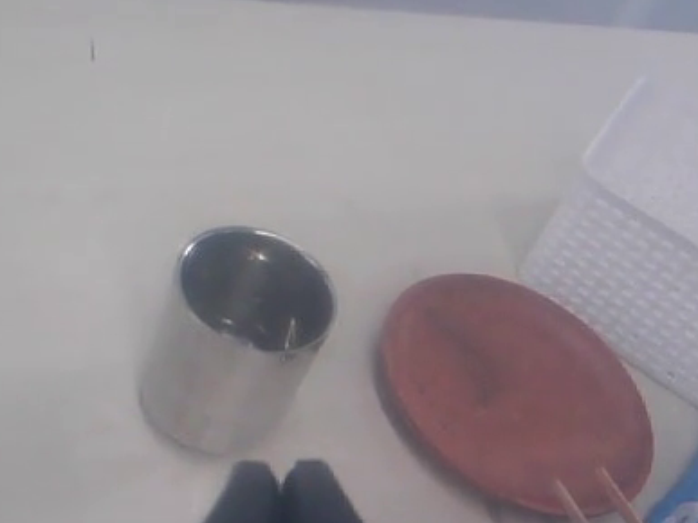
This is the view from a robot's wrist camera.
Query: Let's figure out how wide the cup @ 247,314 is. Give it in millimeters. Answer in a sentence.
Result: Measured across, the cup @ 247,314 comes to 60 millimeters.
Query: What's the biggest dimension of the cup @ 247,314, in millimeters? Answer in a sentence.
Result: The maximum extent of the cup @ 247,314 is roughly 97 millimeters.
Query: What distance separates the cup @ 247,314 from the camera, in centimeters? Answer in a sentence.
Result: The cup @ 247,314 appears at a camera distance of 38.0 centimeters.
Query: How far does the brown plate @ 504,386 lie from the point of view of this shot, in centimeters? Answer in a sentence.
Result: Looking through the camera, the brown plate @ 504,386 is about 46.8 centimeters away.
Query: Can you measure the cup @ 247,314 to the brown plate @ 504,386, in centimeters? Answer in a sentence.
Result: The Euclidean distance from the cup @ 247,314 to the brown plate @ 504,386 measures 16.2 centimeters.
